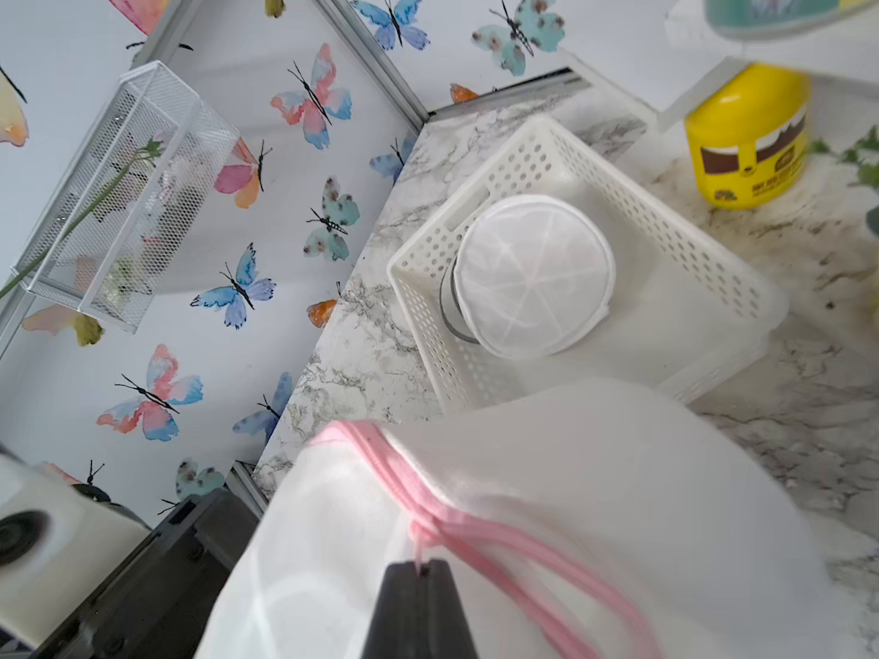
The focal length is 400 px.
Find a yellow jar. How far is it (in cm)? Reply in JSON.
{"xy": [746, 129], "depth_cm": 28.5}
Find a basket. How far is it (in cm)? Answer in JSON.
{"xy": [144, 219], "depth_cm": 45.7}
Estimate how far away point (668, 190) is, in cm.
40.5
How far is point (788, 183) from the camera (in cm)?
32.5
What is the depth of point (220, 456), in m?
0.76
